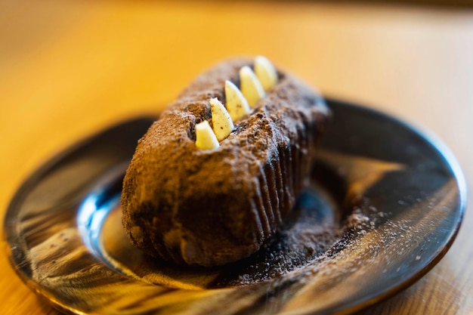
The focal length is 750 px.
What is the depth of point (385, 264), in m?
0.23
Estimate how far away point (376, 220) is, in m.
0.25
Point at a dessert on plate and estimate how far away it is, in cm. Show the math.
Pixel: (223, 165)
Opposite edges: (146, 252), (295, 78)
Apparent span = √((295 - 146)² + (252 - 78)²) = 229 px
Actual span ≈ 7.5 cm
Distance = focal length × actual span / apparent span = 750 × 7.5 / 229 = 24.6 cm
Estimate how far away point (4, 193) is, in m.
0.32
